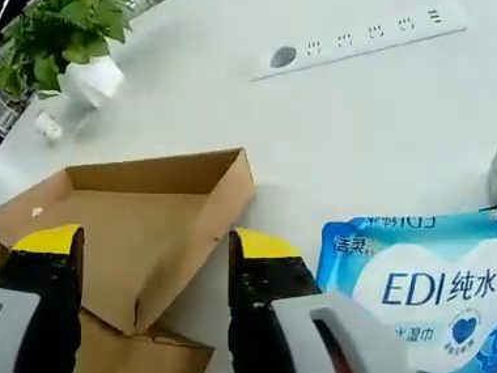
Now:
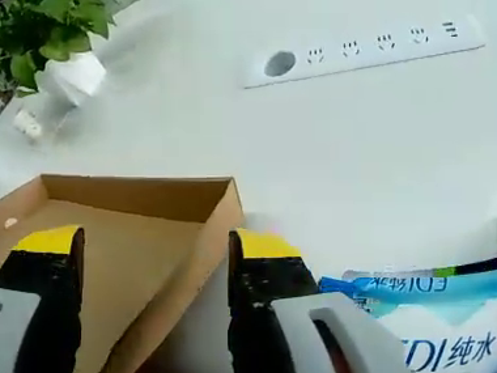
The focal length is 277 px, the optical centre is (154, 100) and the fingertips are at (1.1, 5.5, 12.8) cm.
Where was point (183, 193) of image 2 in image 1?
[196, 166]
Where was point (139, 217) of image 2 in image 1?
[154, 196]
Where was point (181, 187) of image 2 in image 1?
[194, 162]
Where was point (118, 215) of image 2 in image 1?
[135, 196]
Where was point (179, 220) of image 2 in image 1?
[190, 193]
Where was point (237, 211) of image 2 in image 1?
[248, 180]
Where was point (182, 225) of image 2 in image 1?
[192, 198]
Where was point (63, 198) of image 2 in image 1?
[86, 187]
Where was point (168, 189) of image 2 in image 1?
[182, 165]
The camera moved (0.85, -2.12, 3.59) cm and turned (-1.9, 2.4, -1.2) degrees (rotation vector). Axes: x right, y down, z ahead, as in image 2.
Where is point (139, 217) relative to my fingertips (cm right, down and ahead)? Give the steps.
Same point in image 1: (154, 196)
Lens distortion: too large to triangulate
Depth by eye ≈ 24.8 cm
Right of the camera ≈ -1.5 cm
Down from the camera ≈ 11.2 cm
From the fingertips = (right, down, depth) - fingertips = (-1.5, 11.2, 24.8) - (1.1, 5.5, 12.8) = (-2.6, 5.7, 12.0) cm
Between the fingers? no
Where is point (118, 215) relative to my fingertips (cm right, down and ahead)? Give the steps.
Same point in image 1: (135, 196)
Lens distortion: too large to triangulate
Depth by eye ≈ 26.9 cm
Right of the camera ≈ -3.8 cm
Down from the camera ≈ 11.9 cm
From the fingertips = (right, down, depth) - fingertips = (-3.8, 11.9, 26.9) - (1.1, 5.5, 12.8) = (-4.9, 6.4, 14.1) cm
Between the fingers? no
